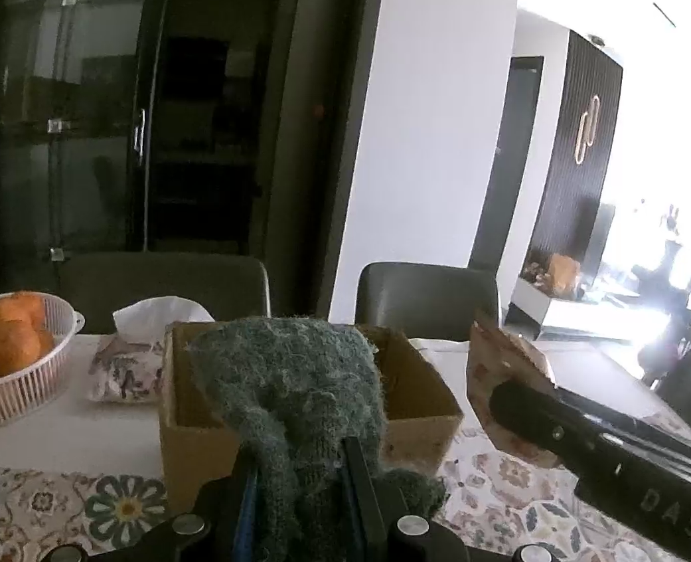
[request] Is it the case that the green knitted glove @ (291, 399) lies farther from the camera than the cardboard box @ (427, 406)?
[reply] no
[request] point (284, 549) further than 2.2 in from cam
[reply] yes
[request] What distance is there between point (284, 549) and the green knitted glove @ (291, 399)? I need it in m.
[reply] roughly 0.048 m
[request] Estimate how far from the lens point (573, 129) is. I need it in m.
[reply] It's roughly 2.498 m from the lens.
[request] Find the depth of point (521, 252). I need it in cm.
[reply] The depth is 287.3 cm.
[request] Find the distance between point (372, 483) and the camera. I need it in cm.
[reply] It's roughly 8.8 cm from the lens.
